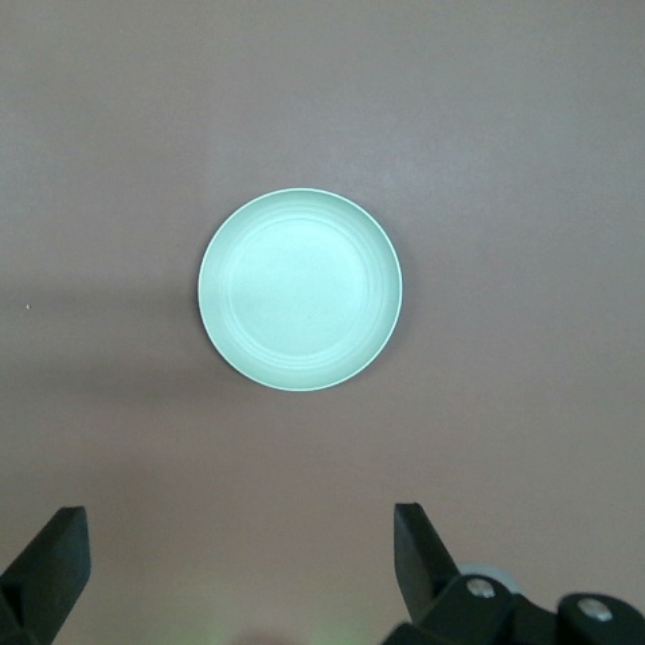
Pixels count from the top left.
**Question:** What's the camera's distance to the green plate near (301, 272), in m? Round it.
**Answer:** Around 0.58 metres.

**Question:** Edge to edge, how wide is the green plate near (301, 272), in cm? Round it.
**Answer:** 22 centimetres wide.

